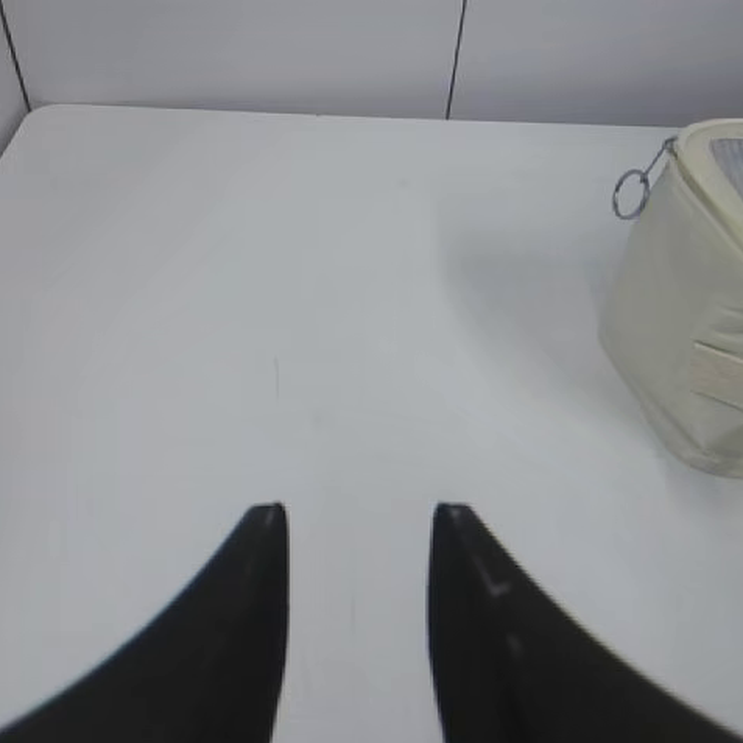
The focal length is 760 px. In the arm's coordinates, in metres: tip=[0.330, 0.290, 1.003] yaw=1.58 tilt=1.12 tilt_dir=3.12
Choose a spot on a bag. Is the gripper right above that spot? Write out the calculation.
Bag: pixel (715, 345)
Where the gripper would land: below the picture
Error right in the picture ≈ 0.189 m
Error up in the picture ≈ 0.204 m
Picture right, in the arm's axes = (cos(yaw), sin(yaw)) = (cos(1.58), sin(1.58)) = (-0.009, 1.000)
Picture up, in the arm's axes = (-sin(yaw), cos(yaw)) = (-1.000, -0.009)
Move = error right * picture right + error up * picture up = 0.189 * (-0.009, 1.000) + 0.204 * (-1.000, -0.009) = (-0.206, 0.187) m
Target = tip + move = (0.330, 0.290) + (-0.206, 0.187) = (0.124, 0.477) m
Length of the move = sqrt((-0.206)^2 + 0.187^2) = 0.278 m
Lined up (within 0.02 m)? 0.278 >= 0.02, so no
